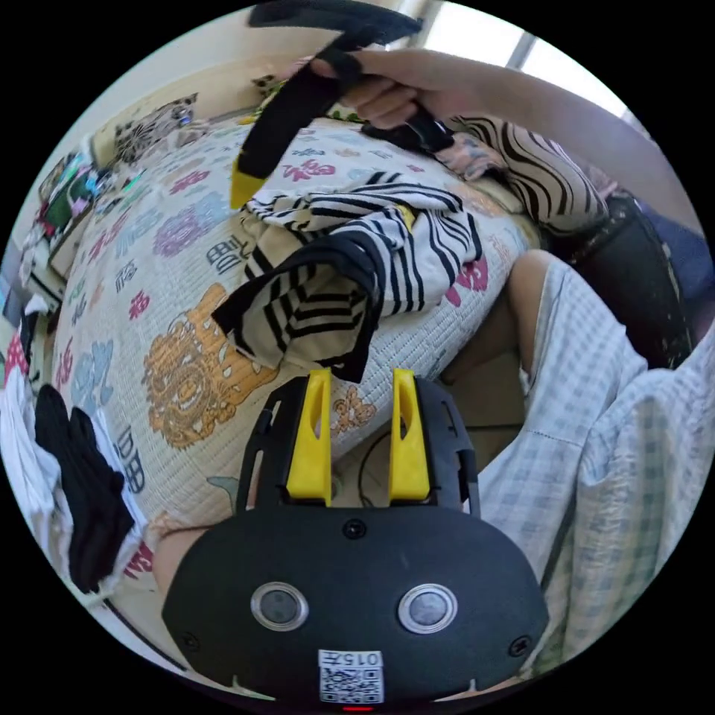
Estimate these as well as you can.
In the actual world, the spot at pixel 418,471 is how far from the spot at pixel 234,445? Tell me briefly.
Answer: About 0.203 m, straight-line.
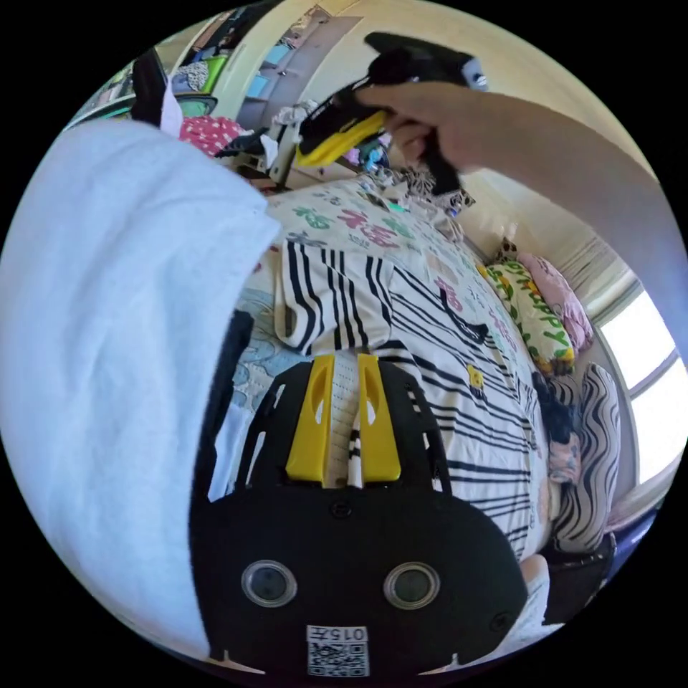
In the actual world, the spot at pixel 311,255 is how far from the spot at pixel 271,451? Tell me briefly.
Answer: About 0.380 m, straight-line.
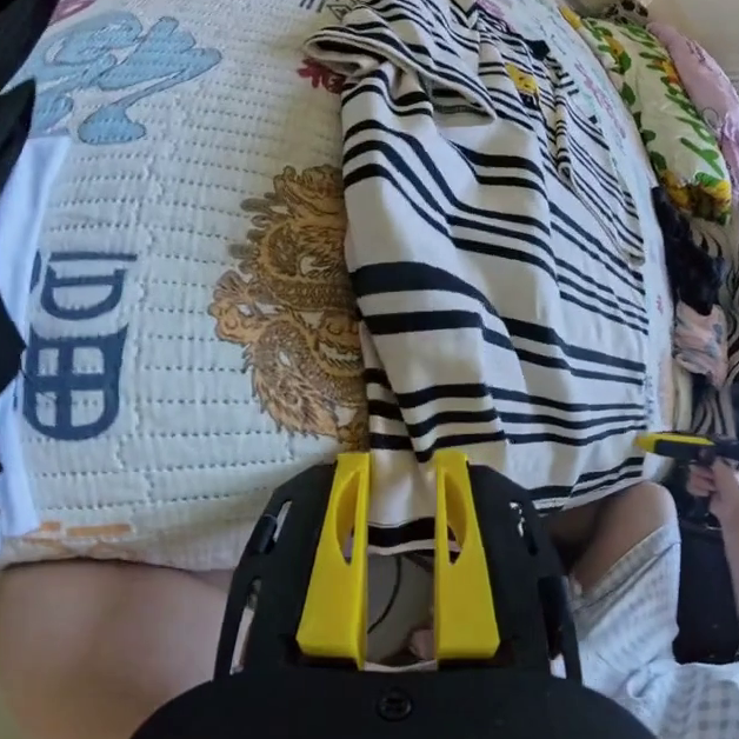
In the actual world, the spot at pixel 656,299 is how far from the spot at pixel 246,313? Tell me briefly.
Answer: About 0.768 m, straight-line.
